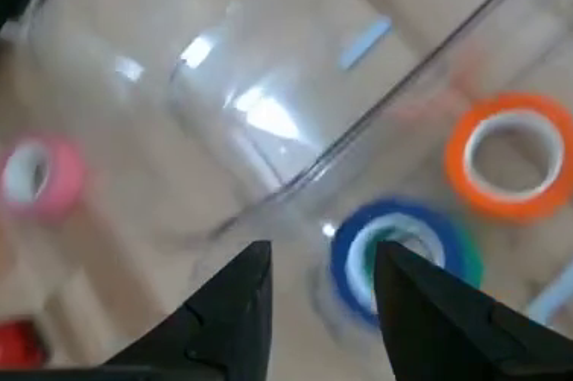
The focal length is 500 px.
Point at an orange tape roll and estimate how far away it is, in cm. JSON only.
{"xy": [514, 111], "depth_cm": 23.6}
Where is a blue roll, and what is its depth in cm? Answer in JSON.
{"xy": [397, 219], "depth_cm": 22.5}
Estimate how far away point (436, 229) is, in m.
0.219
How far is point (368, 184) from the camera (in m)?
0.287
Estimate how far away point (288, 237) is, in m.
0.300
